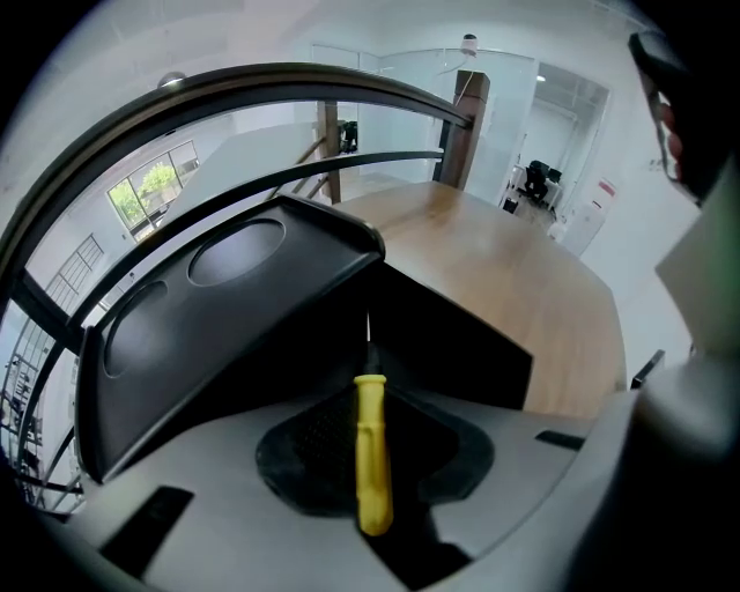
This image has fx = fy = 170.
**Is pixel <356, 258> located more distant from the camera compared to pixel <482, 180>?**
no

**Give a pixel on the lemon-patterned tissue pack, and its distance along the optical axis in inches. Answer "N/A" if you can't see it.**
N/A

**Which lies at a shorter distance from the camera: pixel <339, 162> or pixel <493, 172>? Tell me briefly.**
Pixel <339, 162>, it seems.

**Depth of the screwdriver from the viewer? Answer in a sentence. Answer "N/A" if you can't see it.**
It's roughly 3.3 inches from the lens.

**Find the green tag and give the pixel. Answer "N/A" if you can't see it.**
N/A

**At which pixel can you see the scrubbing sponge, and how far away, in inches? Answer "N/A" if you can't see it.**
N/A

